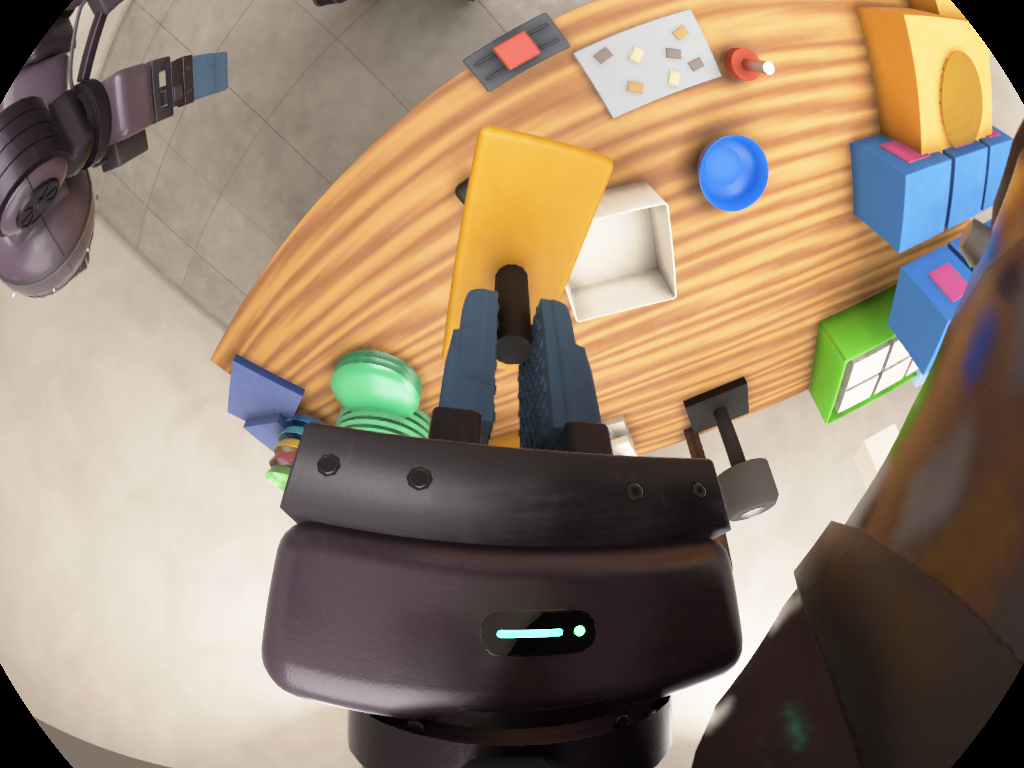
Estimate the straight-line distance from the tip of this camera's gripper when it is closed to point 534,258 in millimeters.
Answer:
35

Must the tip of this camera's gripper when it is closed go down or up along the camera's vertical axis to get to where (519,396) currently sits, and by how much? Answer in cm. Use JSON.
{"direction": "down", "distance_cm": 2.3}

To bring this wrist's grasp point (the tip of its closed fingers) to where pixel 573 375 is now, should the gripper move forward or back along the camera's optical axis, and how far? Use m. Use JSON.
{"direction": "back", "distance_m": 0.036}

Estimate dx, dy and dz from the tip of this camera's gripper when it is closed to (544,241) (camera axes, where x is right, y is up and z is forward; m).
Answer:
(0.014, 0.038, 0.001)

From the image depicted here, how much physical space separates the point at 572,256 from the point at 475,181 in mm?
50

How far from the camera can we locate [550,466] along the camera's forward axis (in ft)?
0.224

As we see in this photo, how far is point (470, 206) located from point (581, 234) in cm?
4.4

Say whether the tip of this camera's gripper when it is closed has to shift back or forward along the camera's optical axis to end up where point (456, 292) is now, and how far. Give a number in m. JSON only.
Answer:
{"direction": "forward", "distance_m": 0.020}

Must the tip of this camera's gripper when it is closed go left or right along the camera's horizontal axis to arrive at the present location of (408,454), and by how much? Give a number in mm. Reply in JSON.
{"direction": "left", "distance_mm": 19}

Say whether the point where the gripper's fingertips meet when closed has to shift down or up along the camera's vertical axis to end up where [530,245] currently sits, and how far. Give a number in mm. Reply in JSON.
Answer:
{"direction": "up", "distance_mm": 37}

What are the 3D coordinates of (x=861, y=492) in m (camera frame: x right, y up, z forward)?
(2.252, -0.699, 1.382)

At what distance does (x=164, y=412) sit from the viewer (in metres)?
1.221

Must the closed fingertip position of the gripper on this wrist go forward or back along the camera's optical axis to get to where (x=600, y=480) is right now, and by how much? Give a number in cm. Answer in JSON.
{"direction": "back", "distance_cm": 6.2}

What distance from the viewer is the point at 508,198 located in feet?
0.384

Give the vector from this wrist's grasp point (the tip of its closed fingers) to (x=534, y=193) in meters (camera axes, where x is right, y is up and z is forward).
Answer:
(0.009, 0.051, -0.015)

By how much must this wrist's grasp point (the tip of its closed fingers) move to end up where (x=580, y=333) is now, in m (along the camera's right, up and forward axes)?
(0.164, 0.101, 0.688)

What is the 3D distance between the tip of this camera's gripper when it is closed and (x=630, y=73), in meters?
0.551

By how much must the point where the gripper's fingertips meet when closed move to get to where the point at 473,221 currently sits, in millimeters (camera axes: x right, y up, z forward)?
(-14, 44, -6)

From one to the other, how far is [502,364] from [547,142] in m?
0.114

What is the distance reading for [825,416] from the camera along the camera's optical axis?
2.888ft
